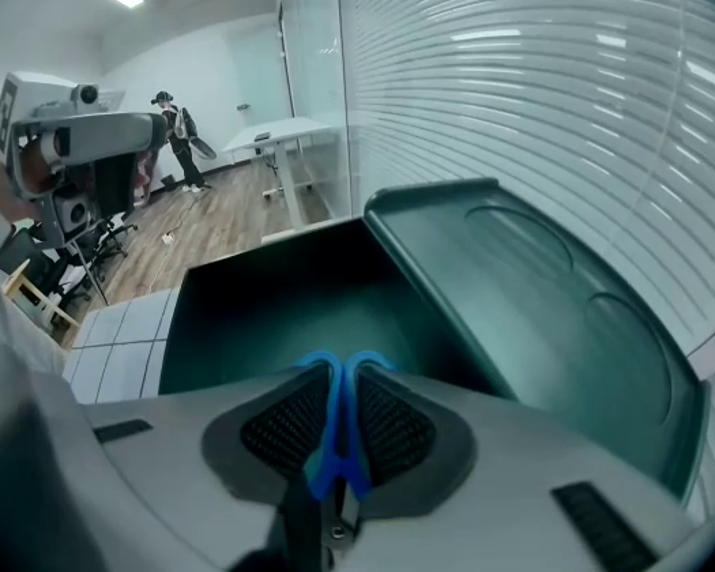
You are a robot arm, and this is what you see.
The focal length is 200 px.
| measured depth of the surface at (173, 127) | 180.5 cm. |
| the surface at (454, 347)-the surface at (505, 143) closer to camera | The surface at (454, 347). |
| depth of the surface at (339, 79) | 62.7 cm. |
| farthest of the surface at (170, 210) and the surface at (377, 94) | The surface at (170, 210). |
| camera depth of the surface at (505, 248) | 11.4 cm. |
